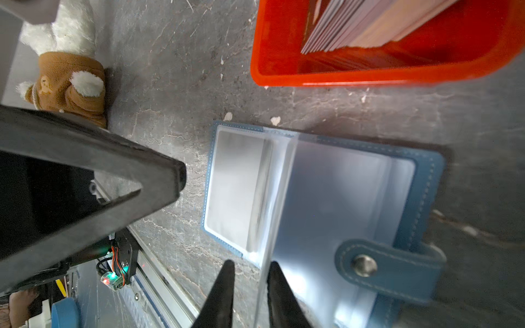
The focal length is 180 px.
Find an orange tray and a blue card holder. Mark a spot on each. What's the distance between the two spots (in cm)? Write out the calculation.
Orange tray: pixel (463, 30), depth ≈ 8.2 cm
Blue card holder: pixel (314, 203), depth ≈ 11.6 cm
Difference across the image ≈ 9.6 cm
Depth difference = 11.6 - 8.2 = 3.4 cm
Total distance = √(difference across the image² + depth difference²) = √(9.6² + 3.4²) = 10.2 cm
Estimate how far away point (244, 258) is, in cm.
15.6
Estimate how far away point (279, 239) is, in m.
0.130
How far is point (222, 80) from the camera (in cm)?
17.6
